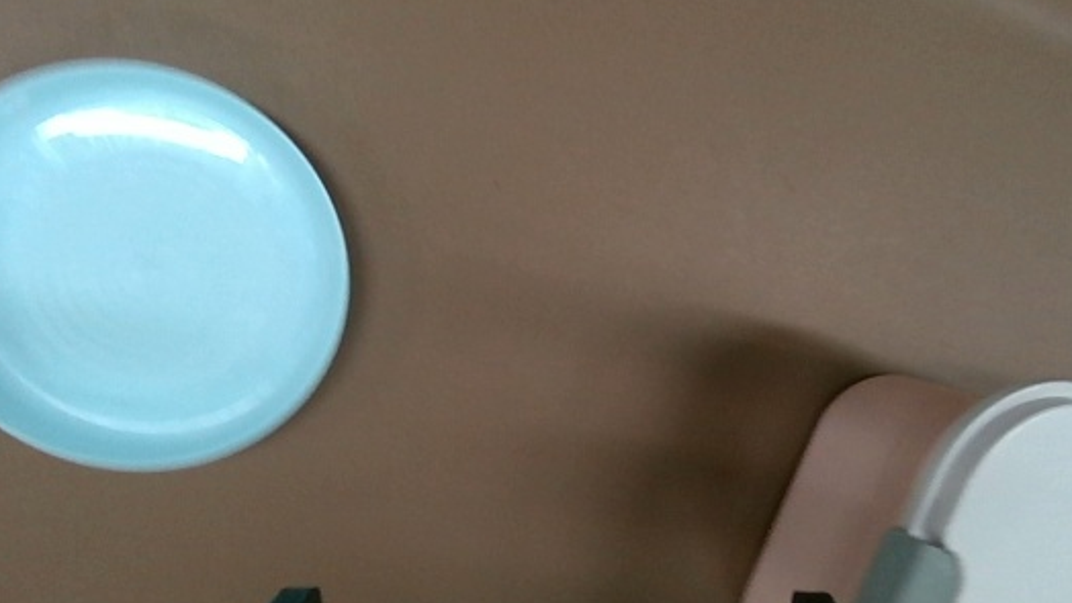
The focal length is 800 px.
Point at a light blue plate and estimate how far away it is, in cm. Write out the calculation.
Pixel: (146, 266)
Edge pixels: (146, 64), (146, 469)
Span in pixels = 469 − 64 = 405 px
Real span ≈ 18.9 cm
Distance = focal length × real span / span in pixels = 800 × 18.9 / 405 = 37.3 cm
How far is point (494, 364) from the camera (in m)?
0.428
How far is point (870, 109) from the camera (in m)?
0.456
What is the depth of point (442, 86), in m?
0.399
